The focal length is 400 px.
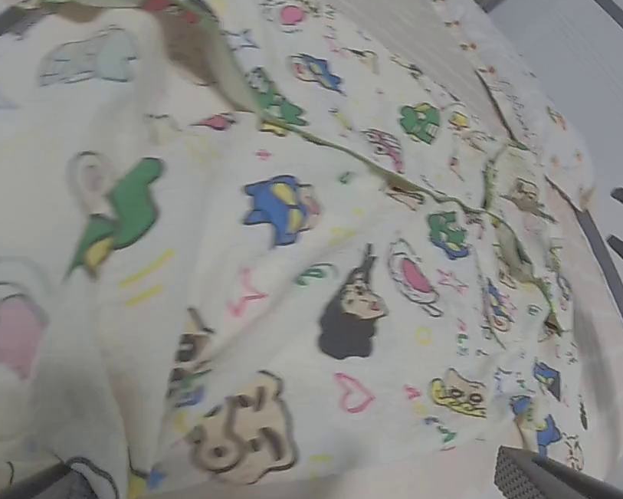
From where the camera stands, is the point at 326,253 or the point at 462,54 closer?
the point at 326,253

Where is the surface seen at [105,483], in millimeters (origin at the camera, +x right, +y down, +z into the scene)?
(-49, 56, 79)

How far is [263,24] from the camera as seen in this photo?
26.6 centimetres

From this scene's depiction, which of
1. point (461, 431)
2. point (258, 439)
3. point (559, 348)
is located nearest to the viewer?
point (258, 439)

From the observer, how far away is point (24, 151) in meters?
0.123

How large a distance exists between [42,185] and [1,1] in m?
0.115

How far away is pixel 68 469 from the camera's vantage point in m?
0.073

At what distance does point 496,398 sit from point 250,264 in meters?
0.182

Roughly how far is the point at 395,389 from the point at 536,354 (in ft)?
0.696

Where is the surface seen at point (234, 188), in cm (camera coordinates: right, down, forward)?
(-3.6, -2.9, 18.4)

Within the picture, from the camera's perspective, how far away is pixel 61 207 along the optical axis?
0.405ft

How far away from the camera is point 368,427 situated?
163 millimetres

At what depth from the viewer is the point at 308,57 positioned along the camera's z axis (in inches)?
11.47

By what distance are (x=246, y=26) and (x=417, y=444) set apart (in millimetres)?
272

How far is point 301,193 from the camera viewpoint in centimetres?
21.2

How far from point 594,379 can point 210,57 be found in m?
0.550

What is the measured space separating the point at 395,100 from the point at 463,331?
0.740 ft

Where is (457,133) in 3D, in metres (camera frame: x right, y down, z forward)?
(0.167, -0.134, 0.433)

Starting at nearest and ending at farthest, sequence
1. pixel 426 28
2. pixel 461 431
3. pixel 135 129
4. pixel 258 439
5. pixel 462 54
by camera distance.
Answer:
pixel 258 439, pixel 135 129, pixel 461 431, pixel 426 28, pixel 462 54

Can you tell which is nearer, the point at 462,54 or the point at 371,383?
the point at 371,383

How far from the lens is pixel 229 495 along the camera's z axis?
11.5cm

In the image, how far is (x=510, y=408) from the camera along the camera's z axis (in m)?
0.218

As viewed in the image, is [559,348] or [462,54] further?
[462,54]
